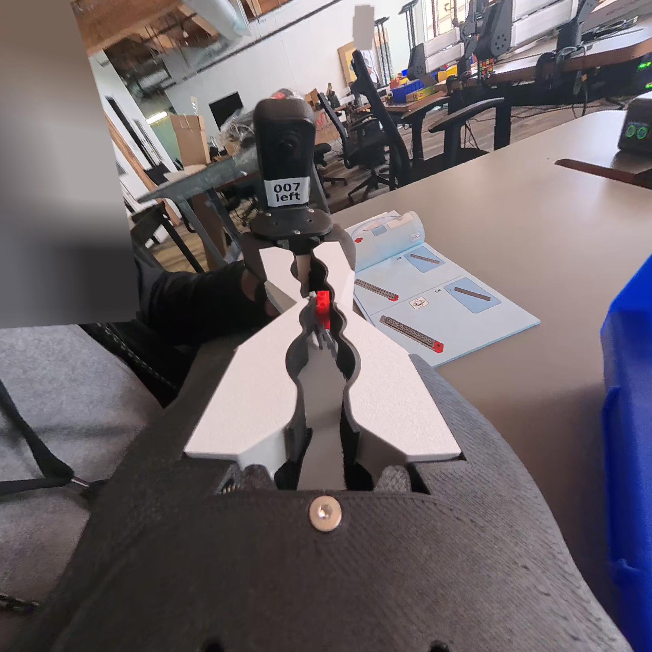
(1) In three-dimensional space, how far apart are the point at (625, 583) and the point at (497, 58), in centimetres?
Solution: 212.7
(2) Find the distance between the point at (625, 583) and the camera. I need it in centimetres.
Solution: 9.5
(3) Compute the depth of the point at (309, 320) in camera coordinates. I need it in centimetres.
Solution: 13.0
(4) the point at (252, 230) vs the point at (497, 58), which is further away
Solution: point at (497, 58)
(5) Range to the point at (551, 324), in centimetres?
Solution: 22.6
(6) does the point at (332, 451) exceed 30 centimeters in distance from the camera
Solution: nope
(7) I'd like the distance from the camera to the point at (201, 136). I need it in centimetres.
Solution: 221.0
(8) I want to know how far the point at (309, 320) is from the point at (201, 136). I need it in centimetres.
Solution: 276.8
